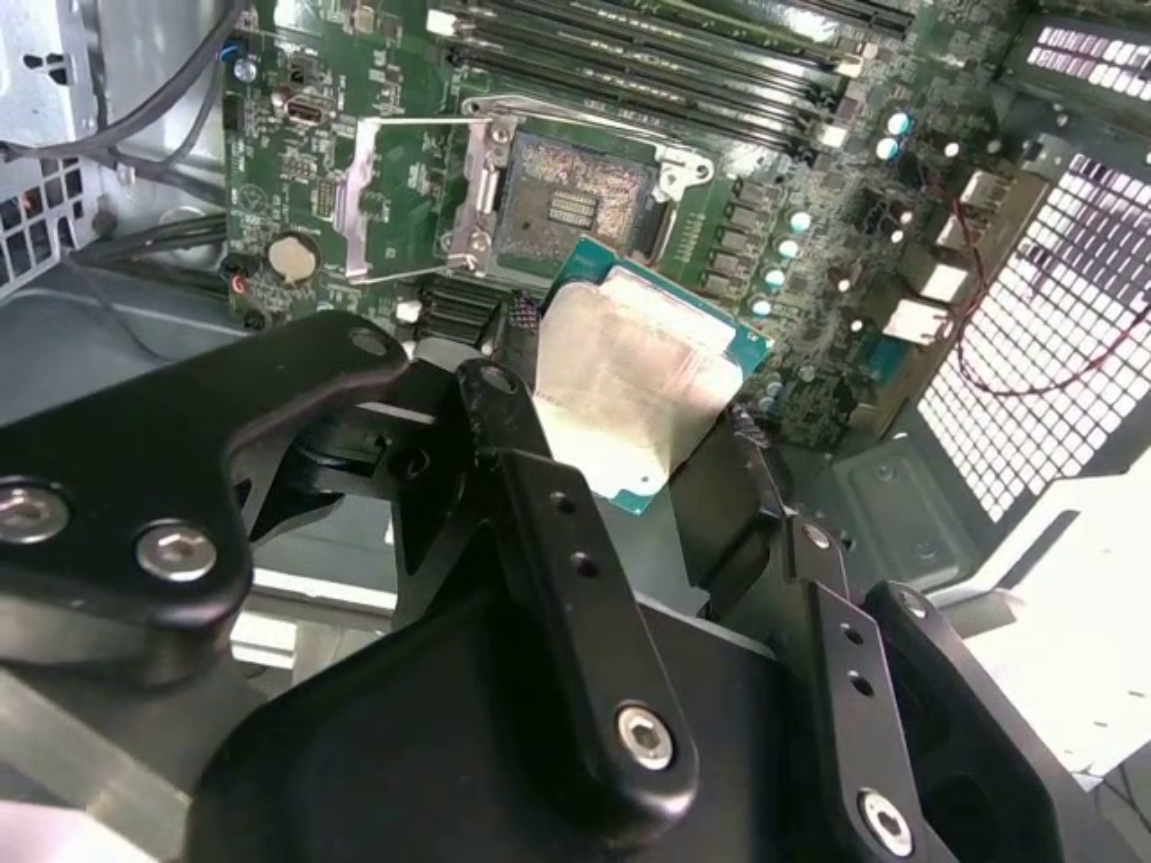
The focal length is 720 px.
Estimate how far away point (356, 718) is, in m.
0.06
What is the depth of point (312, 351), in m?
0.09
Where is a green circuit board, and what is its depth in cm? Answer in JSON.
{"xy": [781, 94], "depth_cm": 26.8}
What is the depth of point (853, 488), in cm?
30.2
